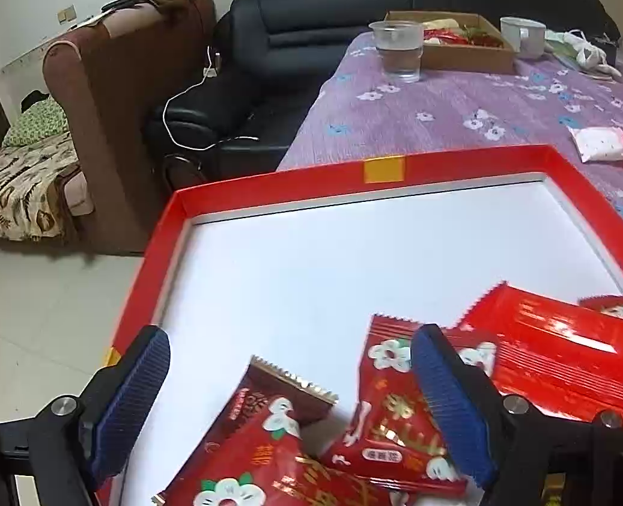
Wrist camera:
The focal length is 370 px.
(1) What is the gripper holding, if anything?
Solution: It doesn't appear to be holding anything; its fingers are open above the packets.
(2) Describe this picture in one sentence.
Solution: A two-fingered gripper is over a red-edged white box with wrapped snack packets in it, with a cloth-covered table and sofas in the background.
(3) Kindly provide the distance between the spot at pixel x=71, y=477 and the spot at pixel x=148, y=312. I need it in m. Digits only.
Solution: 0.126
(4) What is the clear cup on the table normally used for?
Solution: It is used for drinking.
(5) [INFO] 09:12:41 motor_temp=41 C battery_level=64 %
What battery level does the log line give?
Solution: 64 %
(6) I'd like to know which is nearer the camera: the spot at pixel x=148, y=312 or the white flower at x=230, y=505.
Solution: white flower at x=230, y=505
